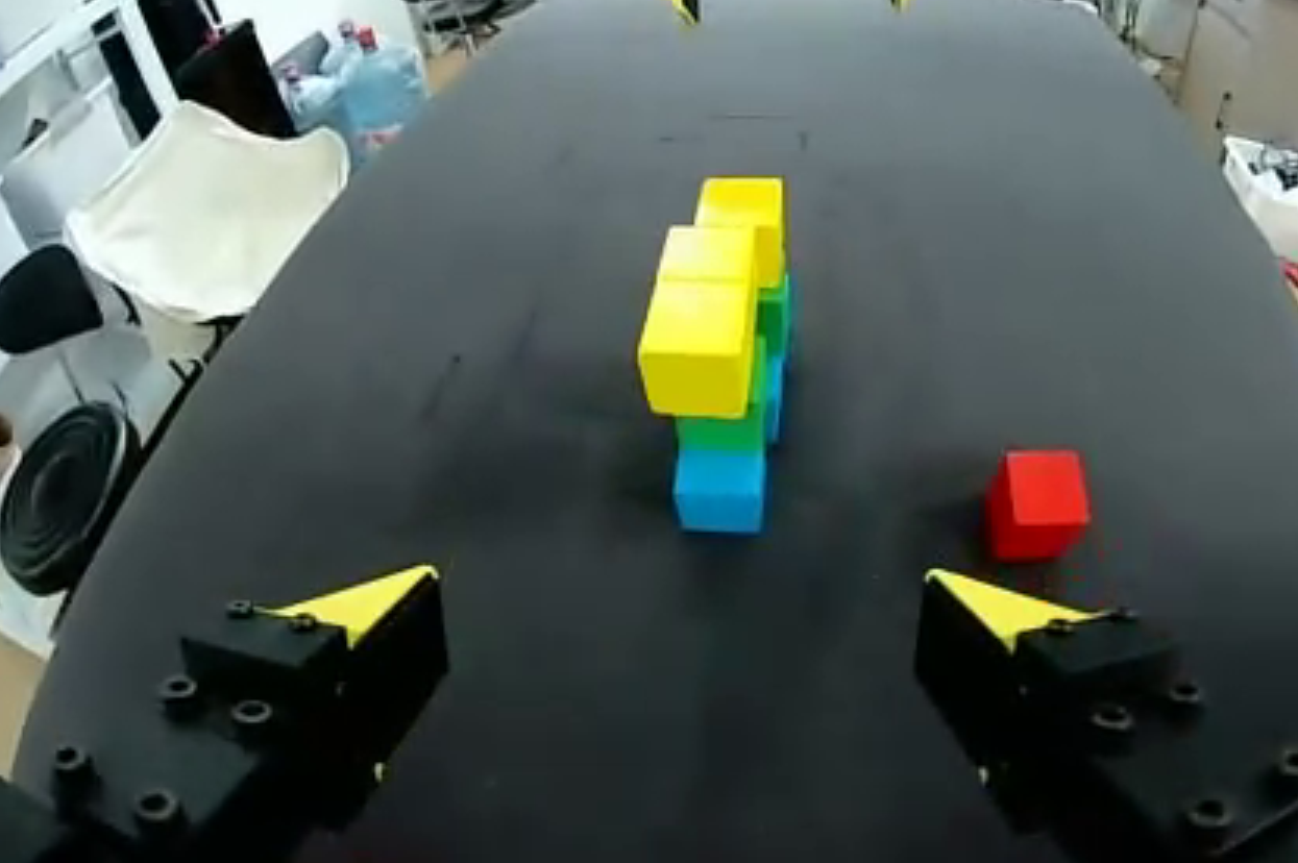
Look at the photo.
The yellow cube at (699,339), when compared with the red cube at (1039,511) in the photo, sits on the left.
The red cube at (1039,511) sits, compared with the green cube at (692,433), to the right in the photo.
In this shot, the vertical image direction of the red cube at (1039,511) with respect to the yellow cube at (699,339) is down.
